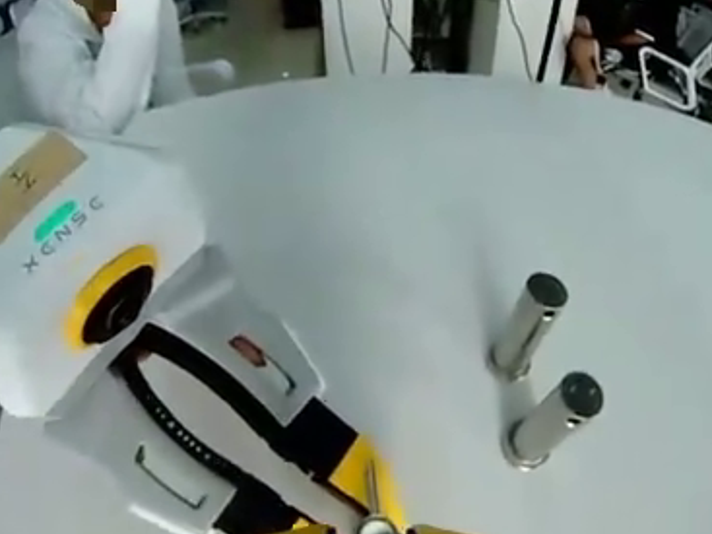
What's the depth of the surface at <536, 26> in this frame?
1.544 meters.
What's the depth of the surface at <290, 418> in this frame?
0.128 meters.
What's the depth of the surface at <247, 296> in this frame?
0.136 meters.
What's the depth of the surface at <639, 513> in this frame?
0.147 meters.
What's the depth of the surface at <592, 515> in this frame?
0.150 meters.
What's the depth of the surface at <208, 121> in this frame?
0.400 meters.
